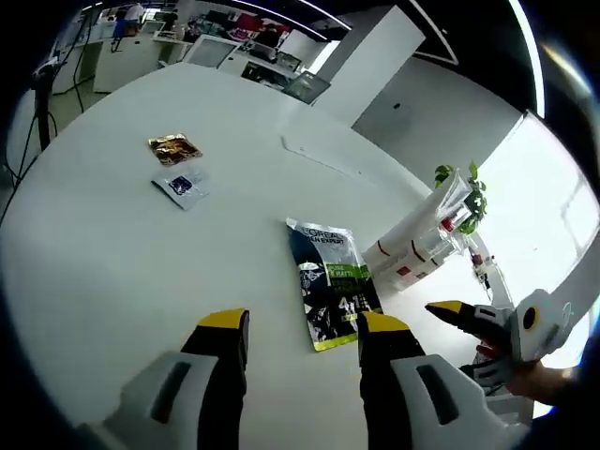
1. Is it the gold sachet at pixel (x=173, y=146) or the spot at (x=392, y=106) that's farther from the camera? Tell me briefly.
I think the spot at (x=392, y=106).
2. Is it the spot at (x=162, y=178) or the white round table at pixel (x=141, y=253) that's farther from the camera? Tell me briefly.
I think the spot at (x=162, y=178).
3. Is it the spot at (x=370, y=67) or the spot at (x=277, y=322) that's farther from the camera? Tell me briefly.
I think the spot at (x=370, y=67).
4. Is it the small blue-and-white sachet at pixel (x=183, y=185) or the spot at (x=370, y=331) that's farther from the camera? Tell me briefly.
I think the small blue-and-white sachet at pixel (x=183, y=185).
